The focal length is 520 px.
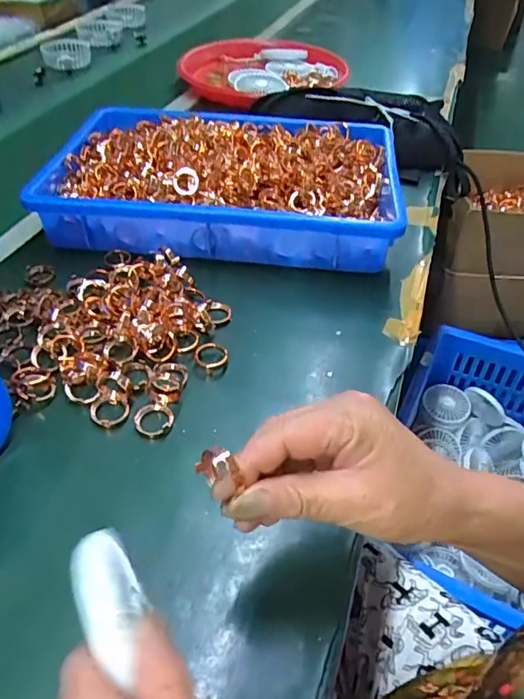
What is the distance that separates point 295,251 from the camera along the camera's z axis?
1.641 ft

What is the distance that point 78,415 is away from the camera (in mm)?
387

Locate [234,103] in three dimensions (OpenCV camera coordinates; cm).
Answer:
(-4.0, -36.1, 76.6)

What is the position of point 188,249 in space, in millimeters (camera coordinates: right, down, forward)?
(-72, -98, 510)

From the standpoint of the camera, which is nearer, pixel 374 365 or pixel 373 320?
pixel 374 365

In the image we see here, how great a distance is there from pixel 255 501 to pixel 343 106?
0.576 meters

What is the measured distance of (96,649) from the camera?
0.207 m

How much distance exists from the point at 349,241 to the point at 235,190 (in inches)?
5.84

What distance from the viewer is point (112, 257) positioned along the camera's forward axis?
514 mm

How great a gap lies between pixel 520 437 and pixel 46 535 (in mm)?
882

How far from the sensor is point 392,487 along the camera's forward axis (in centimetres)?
23.8

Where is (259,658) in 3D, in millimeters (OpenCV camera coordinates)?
(-1, 168, 283)

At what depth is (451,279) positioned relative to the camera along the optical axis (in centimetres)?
98.3

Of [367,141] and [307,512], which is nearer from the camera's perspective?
[307,512]

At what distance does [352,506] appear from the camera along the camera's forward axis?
237mm

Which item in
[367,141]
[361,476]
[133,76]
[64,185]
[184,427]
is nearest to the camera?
[361,476]

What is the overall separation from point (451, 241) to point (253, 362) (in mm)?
638

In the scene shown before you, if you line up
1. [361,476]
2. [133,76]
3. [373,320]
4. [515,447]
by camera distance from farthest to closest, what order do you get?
[515,447]
[133,76]
[373,320]
[361,476]

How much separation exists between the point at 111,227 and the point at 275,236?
0.520ft

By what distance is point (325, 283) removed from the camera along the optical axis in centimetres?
51.8

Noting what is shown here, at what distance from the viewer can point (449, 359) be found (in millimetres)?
960

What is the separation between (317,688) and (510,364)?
780mm

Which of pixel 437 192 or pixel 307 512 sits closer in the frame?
pixel 307 512
